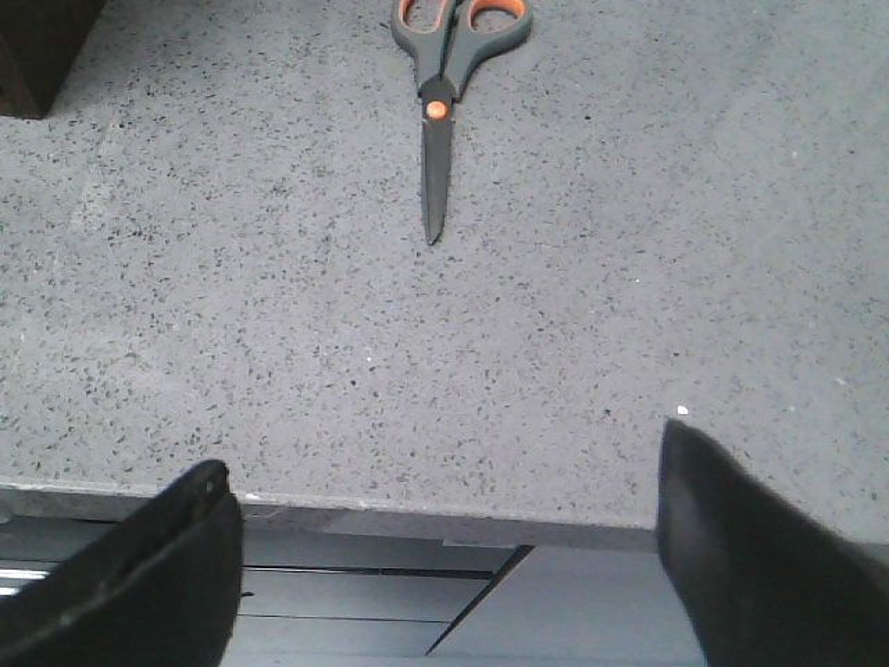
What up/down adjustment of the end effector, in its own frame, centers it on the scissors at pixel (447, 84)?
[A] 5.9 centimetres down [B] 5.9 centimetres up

B

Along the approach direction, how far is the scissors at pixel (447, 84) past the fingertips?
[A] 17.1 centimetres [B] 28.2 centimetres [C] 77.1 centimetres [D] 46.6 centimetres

B

